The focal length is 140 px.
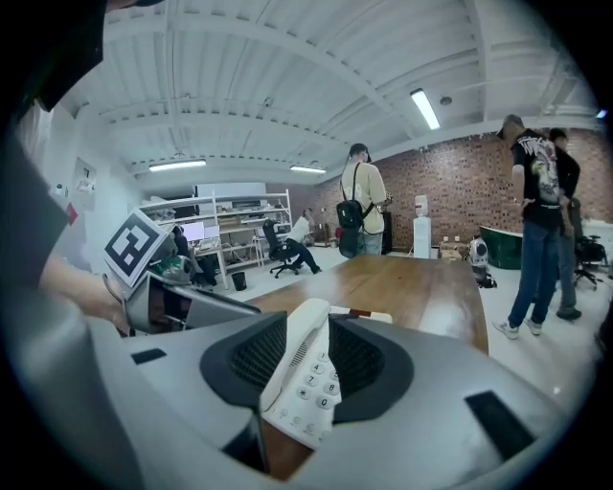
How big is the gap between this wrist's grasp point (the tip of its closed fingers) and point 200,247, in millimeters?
2719

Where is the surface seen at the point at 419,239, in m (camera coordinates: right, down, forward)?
(2.126, -0.061, 2.340)

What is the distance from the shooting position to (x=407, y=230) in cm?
281.4

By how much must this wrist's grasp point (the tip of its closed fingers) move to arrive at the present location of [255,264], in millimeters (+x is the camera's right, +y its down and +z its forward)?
(-1285, 490, 3362)

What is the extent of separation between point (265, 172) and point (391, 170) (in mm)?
3209

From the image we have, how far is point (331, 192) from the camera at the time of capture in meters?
4.27

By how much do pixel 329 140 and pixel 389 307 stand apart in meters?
3.40

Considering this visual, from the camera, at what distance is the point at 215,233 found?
2.34m

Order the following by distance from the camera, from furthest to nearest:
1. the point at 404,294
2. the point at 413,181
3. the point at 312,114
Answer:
the point at 413,181 > the point at 312,114 > the point at 404,294

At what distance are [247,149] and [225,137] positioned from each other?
2.115 feet

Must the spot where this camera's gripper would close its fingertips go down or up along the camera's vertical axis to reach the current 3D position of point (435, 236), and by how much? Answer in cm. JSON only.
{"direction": "up", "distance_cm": 17.4}

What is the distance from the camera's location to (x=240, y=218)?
10.223 feet

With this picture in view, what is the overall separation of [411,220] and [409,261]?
2.81 m

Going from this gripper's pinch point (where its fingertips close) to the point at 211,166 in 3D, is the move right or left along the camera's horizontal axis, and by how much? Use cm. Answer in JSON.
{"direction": "left", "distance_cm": 227.9}

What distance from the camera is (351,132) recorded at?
2.52 m

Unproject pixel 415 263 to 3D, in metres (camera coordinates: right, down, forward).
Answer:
(0.488, 0.094, 0.560)

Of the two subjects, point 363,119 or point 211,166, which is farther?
point 211,166

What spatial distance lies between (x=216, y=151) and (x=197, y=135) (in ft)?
2.26

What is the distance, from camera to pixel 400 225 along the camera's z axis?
2.93 metres

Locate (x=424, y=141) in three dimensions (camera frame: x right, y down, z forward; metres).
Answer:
(2.312, -2.002, 2.004)

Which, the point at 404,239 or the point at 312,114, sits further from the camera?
the point at 404,239

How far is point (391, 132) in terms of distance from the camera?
2.42 meters

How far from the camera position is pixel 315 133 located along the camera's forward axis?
247.3 centimetres

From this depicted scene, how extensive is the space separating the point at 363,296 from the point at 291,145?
3.44 m

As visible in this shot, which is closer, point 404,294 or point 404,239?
point 404,294

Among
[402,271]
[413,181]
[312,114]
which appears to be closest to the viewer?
[402,271]
